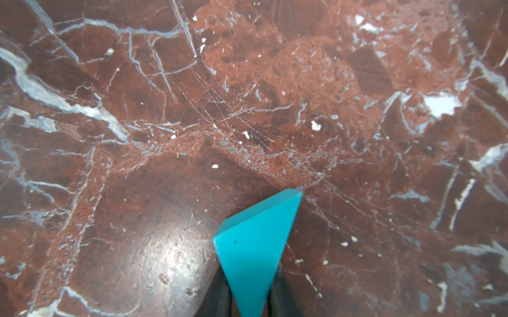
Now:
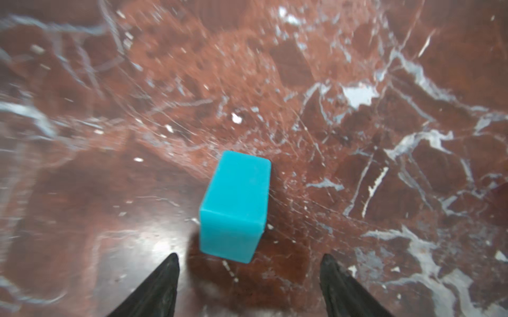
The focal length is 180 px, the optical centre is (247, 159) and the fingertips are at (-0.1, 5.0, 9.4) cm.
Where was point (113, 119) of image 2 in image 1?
[187, 123]
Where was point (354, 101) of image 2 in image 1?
[436, 111]
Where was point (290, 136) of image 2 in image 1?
[372, 144]
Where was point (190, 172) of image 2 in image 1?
[269, 181]
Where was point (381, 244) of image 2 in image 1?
[471, 260]
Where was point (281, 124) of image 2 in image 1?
[362, 132]
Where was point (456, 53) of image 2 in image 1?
out of view
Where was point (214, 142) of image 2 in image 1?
[292, 150]
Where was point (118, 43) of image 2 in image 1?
[192, 47]
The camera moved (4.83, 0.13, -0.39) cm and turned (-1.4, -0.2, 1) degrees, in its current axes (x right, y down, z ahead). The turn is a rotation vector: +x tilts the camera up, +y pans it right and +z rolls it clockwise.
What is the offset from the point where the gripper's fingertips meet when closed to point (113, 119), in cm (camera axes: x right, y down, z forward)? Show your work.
In image 1: (187, 123)
Lens distortion: small
Without the rotation = (187, 123) rotated by (1.4, 0.2, -1) degrees = (187, 120)
Parallax in x = 187 - 113 = 74 px
Pixels from centre = 187 - 247 = -60 px
Depth = (focal length * move right - pixels from centre * move ahead) / parallax = (180 * 4.83 - (-60) * (-0.39)) / 74 = (869.4 - 23.4) / 74 = 846 / 74 = 11.4 cm
Right of the camera = (x - centre x) * depth / focal length = (113 - 247) * 11.4 / 180 = -8.5 cm
Down from the camera = (y - centre y) * depth / focal length = (119 - 159) * 11.4 / 180 = -2.5 cm
From the fingertips = (right, down, depth) - fingertips = (-8.5, -2.5, 11.4) - (-0.1, 5.0, 9.4) = (-8.4, -7.5, 2.0) cm
Would closing now pinch that exact spot? no
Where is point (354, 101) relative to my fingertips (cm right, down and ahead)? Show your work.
In image 1: (436, 111)
Lens distortion: small
Without the rotation = (436, 111) rotated by (1.4, 0.2, -1) degrees = (438, 103)
Parallax in x = 438 - 354 = 84 px
Pixels from centre = 438 - 247 = 191 px
Depth = (focal length * move right - pixels from centre * move ahead) / parallax = (180 * 4.83 - 191 * (-0.39)) / 84 = (869.4 - (-74.49)) / 84 = 943.89 / 84 = 11.2 cm
Right of the camera ≈ 6.7 cm
Down from the camera ≈ -3.4 cm
From the fingertips = (right, down, depth) - fingertips = (6.7, -3.4, 11.2) - (-0.1, 5.0, 9.4) = (6.8, -8.4, 1.8) cm
Would closing now pinch that exact spot? no
